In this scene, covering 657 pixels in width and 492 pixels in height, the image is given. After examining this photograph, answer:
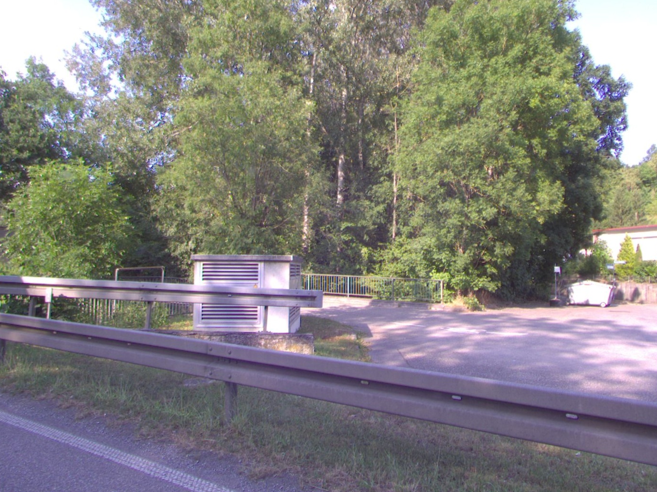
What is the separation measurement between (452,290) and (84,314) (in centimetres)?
1593

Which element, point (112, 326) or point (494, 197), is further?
point (494, 197)

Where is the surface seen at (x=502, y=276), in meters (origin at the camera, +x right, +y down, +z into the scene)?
(8.48, 1.44, 22.32)

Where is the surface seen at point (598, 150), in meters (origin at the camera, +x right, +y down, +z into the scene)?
(15.92, -5.37, 26.64)

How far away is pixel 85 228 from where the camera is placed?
15.5 metres

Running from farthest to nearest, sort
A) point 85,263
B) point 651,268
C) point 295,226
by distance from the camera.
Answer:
point 651,268 → point 85,263 → point 295,226

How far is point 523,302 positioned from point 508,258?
7639 millimetres

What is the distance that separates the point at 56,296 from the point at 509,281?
2085cm

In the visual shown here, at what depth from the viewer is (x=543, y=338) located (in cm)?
1260

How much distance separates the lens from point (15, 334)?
577 cm

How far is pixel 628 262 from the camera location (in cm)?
4310

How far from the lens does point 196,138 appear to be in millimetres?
13306

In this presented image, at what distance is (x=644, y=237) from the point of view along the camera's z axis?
5201 centimetres

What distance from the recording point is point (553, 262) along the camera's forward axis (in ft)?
96.8

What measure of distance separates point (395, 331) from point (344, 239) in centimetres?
1660

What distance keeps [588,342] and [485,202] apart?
7656mm

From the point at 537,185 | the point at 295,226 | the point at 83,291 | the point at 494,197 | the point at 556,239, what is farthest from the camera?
the point at 556,239

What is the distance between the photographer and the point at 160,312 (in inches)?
474

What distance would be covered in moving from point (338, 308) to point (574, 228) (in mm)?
15149

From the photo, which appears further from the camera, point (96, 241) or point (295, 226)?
point (96, 241)

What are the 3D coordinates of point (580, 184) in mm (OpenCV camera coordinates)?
(12981, -3035, 23413)

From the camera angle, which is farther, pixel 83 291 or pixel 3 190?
pixel 3 190

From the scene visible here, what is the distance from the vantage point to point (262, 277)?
10035mm
